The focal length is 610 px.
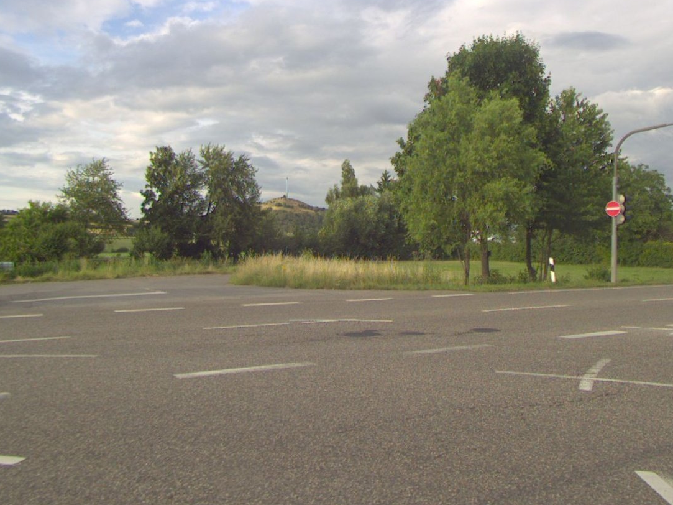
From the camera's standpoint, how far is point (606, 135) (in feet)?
98.6

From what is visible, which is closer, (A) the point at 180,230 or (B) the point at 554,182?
(B) the point at 554,182

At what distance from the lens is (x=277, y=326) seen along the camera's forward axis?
1013 centimetres

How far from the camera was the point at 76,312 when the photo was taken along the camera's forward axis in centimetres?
1213

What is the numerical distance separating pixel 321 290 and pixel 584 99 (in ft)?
65.0

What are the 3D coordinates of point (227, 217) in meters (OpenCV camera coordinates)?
(-13.10, -3.98, 72.99)

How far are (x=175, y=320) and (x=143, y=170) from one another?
66.9 meters

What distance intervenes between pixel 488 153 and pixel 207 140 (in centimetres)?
5576

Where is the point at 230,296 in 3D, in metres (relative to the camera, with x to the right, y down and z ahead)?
(-2.74, 1.08, 15.81)

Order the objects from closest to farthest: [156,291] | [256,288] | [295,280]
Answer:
[156,291] < [256,288] < [295,280]

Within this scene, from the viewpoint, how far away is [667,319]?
11.5 meters

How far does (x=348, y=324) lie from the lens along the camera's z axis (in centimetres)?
1055

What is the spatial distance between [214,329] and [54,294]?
910cm

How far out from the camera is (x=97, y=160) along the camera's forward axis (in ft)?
220

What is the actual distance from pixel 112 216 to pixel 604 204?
5357cm

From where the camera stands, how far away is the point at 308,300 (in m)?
15.0

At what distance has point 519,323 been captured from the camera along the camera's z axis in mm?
10875

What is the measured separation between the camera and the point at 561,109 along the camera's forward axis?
30694 millimetres

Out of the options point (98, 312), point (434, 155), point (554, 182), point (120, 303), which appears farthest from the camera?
point (554, 182)

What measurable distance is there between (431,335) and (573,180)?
69.9 ft

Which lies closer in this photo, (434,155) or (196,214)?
(434,155)

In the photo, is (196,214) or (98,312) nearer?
(98,312)

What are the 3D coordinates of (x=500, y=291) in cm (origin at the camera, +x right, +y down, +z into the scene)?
(475, 109, 1810)
